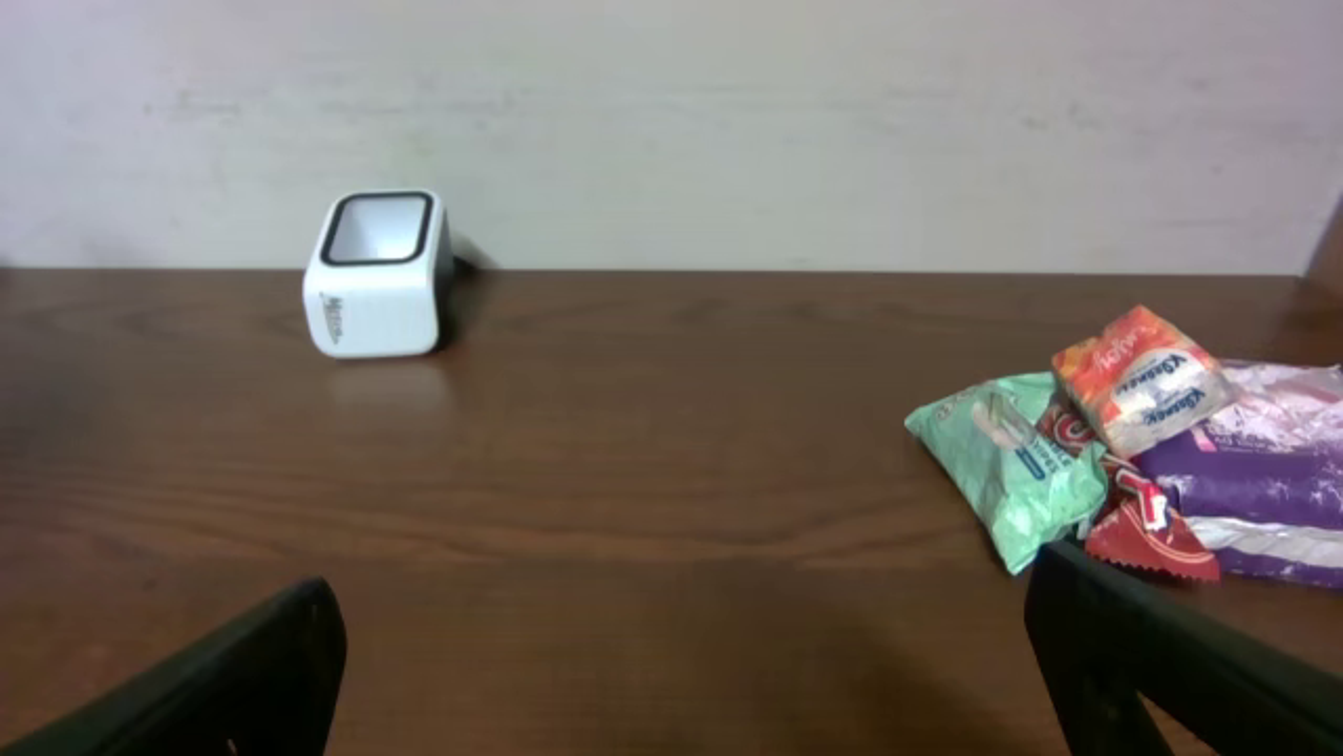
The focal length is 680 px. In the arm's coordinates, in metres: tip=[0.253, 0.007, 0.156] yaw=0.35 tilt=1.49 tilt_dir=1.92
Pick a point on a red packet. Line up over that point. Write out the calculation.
Red packet: at (1140, 536)
Going straight down, the gripper lands: below the image
Offset right in the image: about 0.200 m
Offset up in the image: about 0.152 m
Image right, in the arm's axes = (cos(yaw), sin(yaw)) = (cos(0.35), sin(0.35)) = (0.939, 0.343)
Image up, in the arm's axes = (-sin(yaw), cos(yaw)) = (-0.343, 0.939)
Move = offset right * image right + offset up * image up = 0.200 * (0.939, 0.343) + 0.152 * (-0.343, 0.939) = (0.136, 0.211) m
New position = tip + move = (0.253, 0.007) + (0.136, 0.211) = (0.389, 0.218) m
Length of the move = sqrt(0.136^2 + 0.211^2) = 0.251 m
Lined up already (within 0.02 m)? 0.251 >= 0.02, so no
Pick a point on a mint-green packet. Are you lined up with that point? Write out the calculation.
Mint-green packet: at (1033, 490)
Going straight down, the gripper lands: below the image
Offset right in the image: about 0.166 m
Offset up in the image: about 0.179 m
Image right, in the arm's axes = (cos(yaw), sin(yaw)) = (cos(0.35), sin(0.35)) = (0.939, 0.343)
Image up, in the arm's axes = (-sin(yaw), cos(yaw)) = (-0.343, 0.939)
Move = offset right * image right + offset up * image up = 0.166 * (0.939, 0.343) + 0.179 * (-0.343, 0.939) = (0.094, 0.225) m
New position = tip + move = (0.253, 0.007) + (0.094, 0.225) = (0.347, 0.232) m
Length of the move = sqrt(0.094^2 + 0.225^2) = 0.244 m
Lined up (within 0.02 m)? 0.244 >= 0.02, so no
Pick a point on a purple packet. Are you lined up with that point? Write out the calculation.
Purple packet: at (1247, 471)
Going straight down, the gripper lands: below the image
Offset right in the image: about 0.250 m
Offset up in the image: about 0.169 m
Image right, in the arm's axes = (cos(yaw), sin(yaw)) = (cos(0.35), sin(0.35)) = (0.939, 0.343)
Image up, in the arm's axes = (-sin(yaw), cos(yaw)) = (-0.343, 0.939)
Move = offset right * image right + offset up * image up = 0.250 * (0.939, 0.343) + 0.169 * (-0.343, 0.939) = (0.177, 0.244) m
New position = tip + move = (0.253, 0.007) + (0.177, 0.244) = (0.430, 0.251) m
Length of the move = sqrt(0.177^2 + 0.244^2) = 0.301 m
Lined up (within 0.02 m)? 0.301 >= 0.02, so no
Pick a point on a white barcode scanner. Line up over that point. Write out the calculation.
White barcode scanner: at (380, 269)
Going straight down, the gripper lands: below the image
Offset right in the image: about -0.196 m
Offset up in the image: about 0.372 m
Image right, in the arm's axes = (cos(yaw), sin(yaw)) = (cos(0.35), sin(0.35)) = (0.939, 0.343)
Image up, in the arm's axes = (-sin(yaw), cos(yaw)) = (-0.343, 0.939)
Move = offset right * image right + offset up * image up = -0.196 * (0.939, 0.343) + 0.372 * (-0.343, 0.939) = (-0.312, 0.282) m
New position = tip + move = (0.253, 0.007) + (-0.312, 0.282) = (-0.059, 0.289) m
Length of the move = sqrt((-0.312)^2 + 0.282^2) = 0.421 m
Lined up already (within 0.02 m)? 0.421 >= 0.02, so no
